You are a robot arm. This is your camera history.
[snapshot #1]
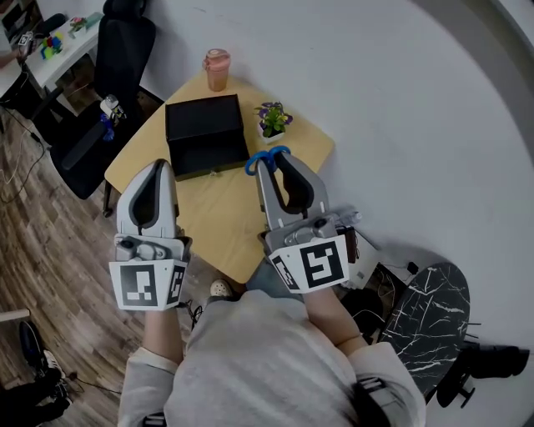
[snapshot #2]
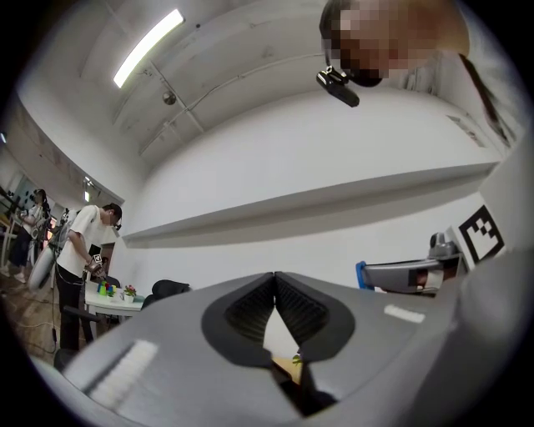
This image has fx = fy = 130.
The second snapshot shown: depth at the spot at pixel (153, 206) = 42.1 inches
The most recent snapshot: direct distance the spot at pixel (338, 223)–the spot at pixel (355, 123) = 28.2 inches
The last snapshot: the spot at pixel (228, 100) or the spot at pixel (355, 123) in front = The spot at pixel (355, 123)
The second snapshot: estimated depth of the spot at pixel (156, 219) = 35.9 inches
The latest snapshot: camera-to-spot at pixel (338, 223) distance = 22.0 inches
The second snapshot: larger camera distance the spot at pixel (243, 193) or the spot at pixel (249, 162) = The spot at pixel (249, 162)
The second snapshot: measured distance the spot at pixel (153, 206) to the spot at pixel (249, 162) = 46.3 inches
